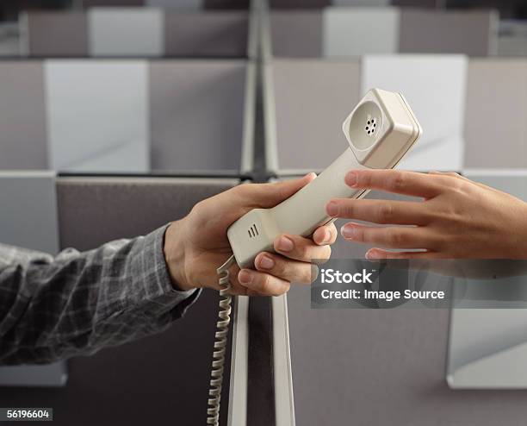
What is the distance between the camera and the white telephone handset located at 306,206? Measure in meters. Around 0.822 m.
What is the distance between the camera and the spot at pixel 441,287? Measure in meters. Around 0.792 m.
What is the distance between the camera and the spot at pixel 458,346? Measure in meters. Around 0.855 m.
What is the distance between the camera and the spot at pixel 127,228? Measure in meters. Around 1.005 m.
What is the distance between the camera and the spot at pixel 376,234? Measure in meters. Around 0.781 m.
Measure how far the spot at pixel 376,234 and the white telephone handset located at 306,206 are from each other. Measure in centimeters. Around 7.4 cm.
